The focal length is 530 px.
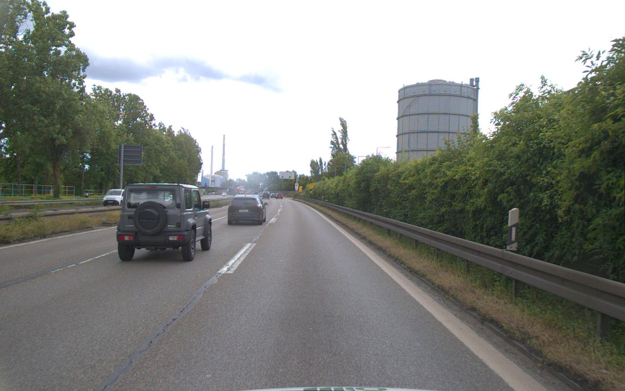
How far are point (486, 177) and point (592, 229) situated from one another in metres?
2.91

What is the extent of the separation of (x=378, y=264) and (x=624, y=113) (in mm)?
7523

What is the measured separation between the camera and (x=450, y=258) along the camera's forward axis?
10268 mm

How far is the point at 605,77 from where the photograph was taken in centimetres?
541

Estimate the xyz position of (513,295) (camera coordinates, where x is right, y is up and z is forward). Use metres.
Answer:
(2.57, -1.28, 6.88)

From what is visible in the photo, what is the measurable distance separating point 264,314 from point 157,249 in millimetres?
4739

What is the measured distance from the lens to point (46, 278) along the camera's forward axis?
369 inches

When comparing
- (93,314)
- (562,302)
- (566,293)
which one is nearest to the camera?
(566,293)

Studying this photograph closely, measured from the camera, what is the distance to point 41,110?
3986 centimetres

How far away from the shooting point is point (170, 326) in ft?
20.1

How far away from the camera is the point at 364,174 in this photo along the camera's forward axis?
25.9 metres

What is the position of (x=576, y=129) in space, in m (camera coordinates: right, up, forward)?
(3.06, 0.71, 6.22)

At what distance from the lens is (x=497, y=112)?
9.43 metres

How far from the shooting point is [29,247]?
14802mm

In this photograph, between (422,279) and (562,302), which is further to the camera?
(422,279)

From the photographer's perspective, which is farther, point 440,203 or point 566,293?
point 440,203

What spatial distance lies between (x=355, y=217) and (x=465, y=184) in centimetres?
1606

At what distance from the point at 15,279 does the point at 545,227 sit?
8.91 meters

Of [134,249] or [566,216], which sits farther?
[134,249]

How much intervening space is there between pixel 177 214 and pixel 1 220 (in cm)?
909

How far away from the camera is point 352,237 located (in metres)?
19.3

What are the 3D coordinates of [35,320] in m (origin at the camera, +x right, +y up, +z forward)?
(-3.43, -1.48, 6.39)

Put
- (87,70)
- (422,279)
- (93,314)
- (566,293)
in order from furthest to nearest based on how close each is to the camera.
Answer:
(87,70)
(422,279)
(93,314)
(566,293)
